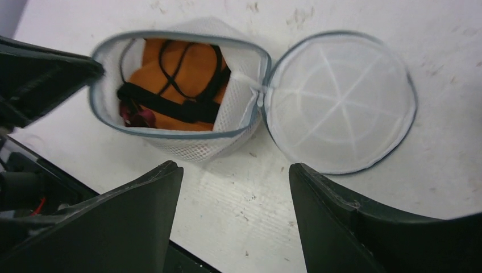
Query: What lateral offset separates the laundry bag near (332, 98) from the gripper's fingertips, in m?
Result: 0.115 m right.
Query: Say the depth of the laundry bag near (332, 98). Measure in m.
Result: 0.294 m.
